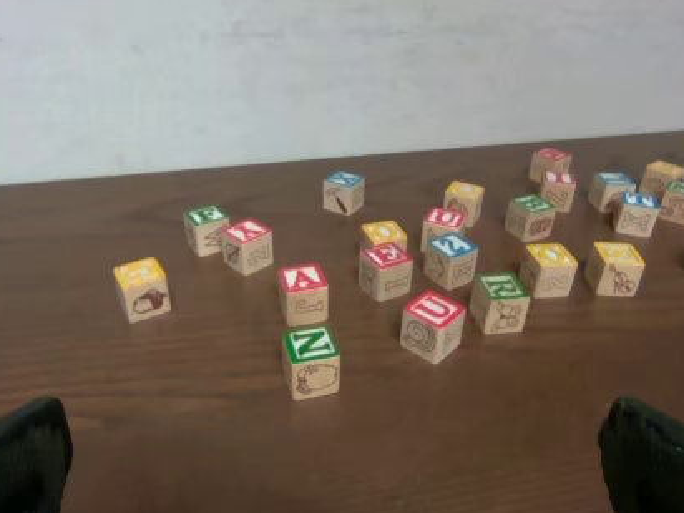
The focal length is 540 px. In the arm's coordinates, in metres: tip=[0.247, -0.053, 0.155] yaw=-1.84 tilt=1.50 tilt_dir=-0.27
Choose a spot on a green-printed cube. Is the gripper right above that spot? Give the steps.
Green-printed cube: at (311, 346)
Spot straight below the gripper: below the image
Offset right in the image ≈ -0.007 m
Offset up in the image ≈ 0.175 m
Image right, in the arm's axes = (cos(yaw), sin(yaw)) = (cos(-1.84), sin(-1.84)) = (-0.266, -0.964)
Image up, in the arm's axes = (-sin(yaw), cos(yaw)) = (0.964, -0.266)
Move = offset right × image right + offset up × image up = -0.007 × (-0.266, -0.964) + 0.175 × (0.964, -0.266) = (0.171, -0.040) m
New position = tip + move = (0.247, -0.053) + (0.171, -0.040) = (0.418, -0.093) m
Distance to move = √(0.171² + (-0.040)²) = 0.176 m
Lined up (within 0.02 m)? 0.176 ≥ 0.02, so no
